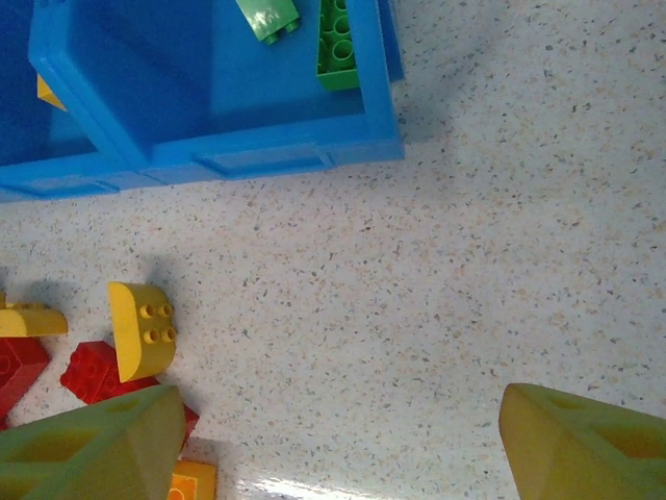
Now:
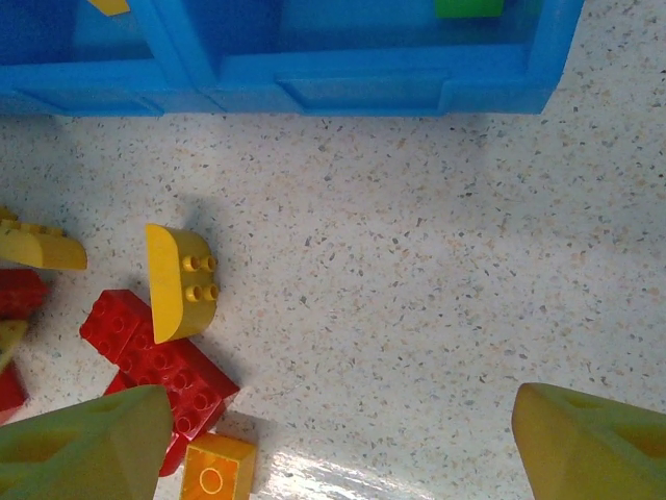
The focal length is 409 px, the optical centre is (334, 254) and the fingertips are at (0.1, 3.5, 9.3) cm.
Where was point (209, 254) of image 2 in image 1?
[166, 302]
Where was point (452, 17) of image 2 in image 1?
[337, 89]
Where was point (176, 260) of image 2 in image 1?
[134, 310]
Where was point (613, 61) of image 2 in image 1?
[466, 110]
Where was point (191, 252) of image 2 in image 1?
[148, 302]
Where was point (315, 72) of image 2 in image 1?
[222, 149]
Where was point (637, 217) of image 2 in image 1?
[500, 231]
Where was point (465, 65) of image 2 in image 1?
[327, 132]
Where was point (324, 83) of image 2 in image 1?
[232, 156]
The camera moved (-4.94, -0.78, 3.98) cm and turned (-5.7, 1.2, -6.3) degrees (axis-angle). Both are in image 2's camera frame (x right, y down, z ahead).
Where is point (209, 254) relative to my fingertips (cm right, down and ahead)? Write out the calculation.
Same point in image 1: (166, 302)
Lens distortion: small
Corrected for the turn = (166, 302) rotated by (5.7, -1.2, 6.3) degrees = (155, 242)
Shift in x = 155 − 209 = -54 px
Pixels from centre = 155 − 334 = -179 px
Depth = (focal length × move right − pixels from centre × move ahead) ÷ shift = (409 × (-4.94) − (-179) × 3.98) ÷ (-54) = (-2020.46 − (-712.42)) ÷ (-54) = -1308.04 ÷ (-54) = 24.2 cm
Right of the camera = (x − centre x) × depth ÷ focal length = (209 − 334) × 24.2 ÷ 409 = -7.4 cm
Down from the camera = (y − centre y) × depth ÷ focal length = (254 − 254) × 24.2 ÷ 409 = 0.0 cm
From the fingertips = (right, down, depth) − fingertips = (-7.4, 0.0, 24.2) − (0.1, 3.5, 9.3) = (-7.5, -3.5, 14.9) cm
If I closed now, would that point be between the fingertips? no
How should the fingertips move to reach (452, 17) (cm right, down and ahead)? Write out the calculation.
Same point in image 1: (337, 89)
Lens distortion: small
Corrected for the turn = (337, 89) rotated by (5.7, -1.2, 6.3) degrees = (350, 41)
Shift in x = 350 − 452 = -102 px
Pixels from centre = 350 − 334 = 16 px
Depth = (focal length × move right − pixels from centre × move ahead) ÷ shift = (409 × (-4.94) − 16 × 3.98) ÷ (-102) = (-2020.46 − 63.68) ÷ (-102) = -2084.14 ÷ (-102) = 20.4 cm
Right of the camera ≈ 5.9 cm
Down from the camera ≈ -12.0 cm
From the fingertips = (right, down, depth) − fingertips = (5.9, -12.0, 20.4) − (0.1, 3.5, 9.3) = (5.8, -15.5, 11.1) cm
If I closed now, would that point be between the fingertips? no
